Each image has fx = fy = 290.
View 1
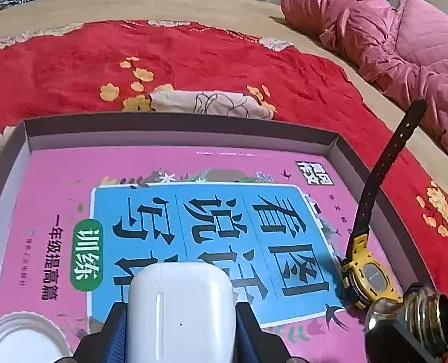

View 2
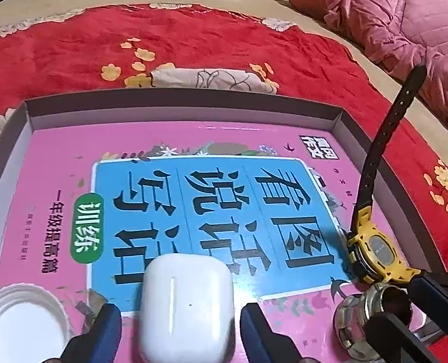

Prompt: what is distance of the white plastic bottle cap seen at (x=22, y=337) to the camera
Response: I'd say 0.096 m.

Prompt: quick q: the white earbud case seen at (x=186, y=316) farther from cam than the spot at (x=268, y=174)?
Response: no

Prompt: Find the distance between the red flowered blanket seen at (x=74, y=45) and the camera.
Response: That's 0.324 m.

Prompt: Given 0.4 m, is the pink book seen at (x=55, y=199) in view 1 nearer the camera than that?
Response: yes

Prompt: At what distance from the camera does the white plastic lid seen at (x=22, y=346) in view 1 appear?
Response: Maybe 0.096 m.

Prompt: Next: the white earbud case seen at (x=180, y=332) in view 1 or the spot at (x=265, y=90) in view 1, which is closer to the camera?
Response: The white earbud case seen at (x=180, y=332) in view 1 sits closer.

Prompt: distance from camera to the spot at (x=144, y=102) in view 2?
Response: The camera is 0.228 m from the spot at (x=144, y=102) in view 2.

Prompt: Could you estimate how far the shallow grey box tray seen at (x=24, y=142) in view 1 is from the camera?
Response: 0.194 m or so.

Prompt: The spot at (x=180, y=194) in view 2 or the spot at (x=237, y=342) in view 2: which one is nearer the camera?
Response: Should be the spot at (x=237, y=342) in view 2.

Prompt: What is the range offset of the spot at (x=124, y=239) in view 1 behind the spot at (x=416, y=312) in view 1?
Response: Roughly 0.082 m farther from the camera.

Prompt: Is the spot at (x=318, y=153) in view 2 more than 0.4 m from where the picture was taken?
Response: no

